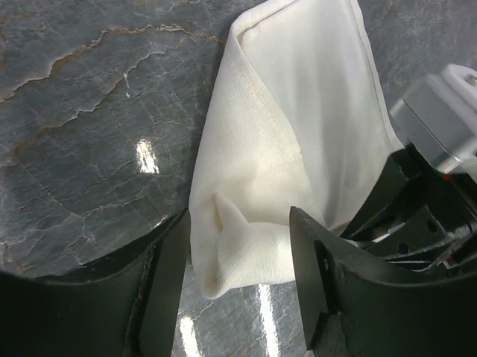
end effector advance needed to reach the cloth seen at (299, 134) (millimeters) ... 91
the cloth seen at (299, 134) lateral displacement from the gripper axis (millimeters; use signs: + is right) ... 46
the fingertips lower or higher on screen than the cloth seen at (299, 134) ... lower
